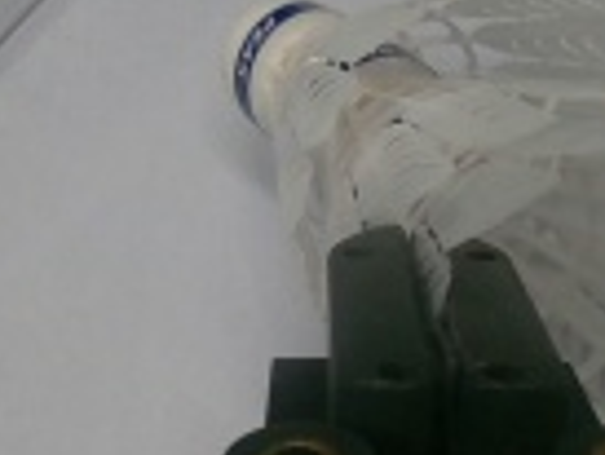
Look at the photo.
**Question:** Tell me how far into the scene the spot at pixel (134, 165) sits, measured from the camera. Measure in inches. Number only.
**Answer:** 8.1

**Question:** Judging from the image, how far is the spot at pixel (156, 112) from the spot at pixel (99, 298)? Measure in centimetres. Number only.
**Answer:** 4.5

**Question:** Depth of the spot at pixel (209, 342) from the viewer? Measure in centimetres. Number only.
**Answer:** 17.5

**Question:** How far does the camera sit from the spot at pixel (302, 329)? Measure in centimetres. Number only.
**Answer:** 16.9

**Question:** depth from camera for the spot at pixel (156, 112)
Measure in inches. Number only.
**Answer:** 8.3

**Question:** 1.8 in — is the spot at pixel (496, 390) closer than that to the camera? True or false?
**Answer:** false

